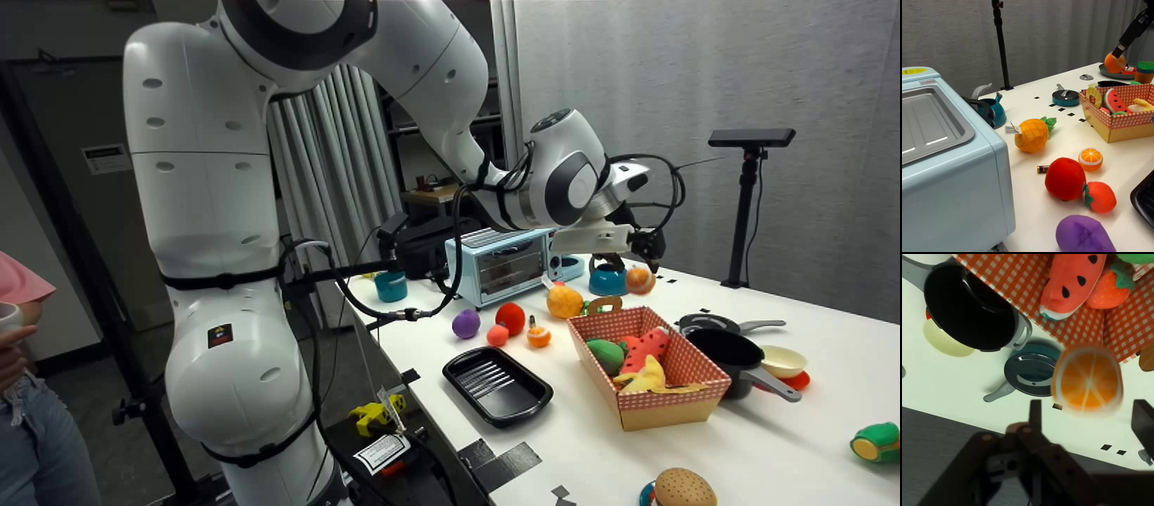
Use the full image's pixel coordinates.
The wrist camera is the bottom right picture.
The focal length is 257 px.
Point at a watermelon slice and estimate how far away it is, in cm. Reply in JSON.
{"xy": [1070, 285], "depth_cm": 25.8}
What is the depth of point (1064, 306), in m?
0.265
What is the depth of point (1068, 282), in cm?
25.7
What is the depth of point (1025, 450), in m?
0.110
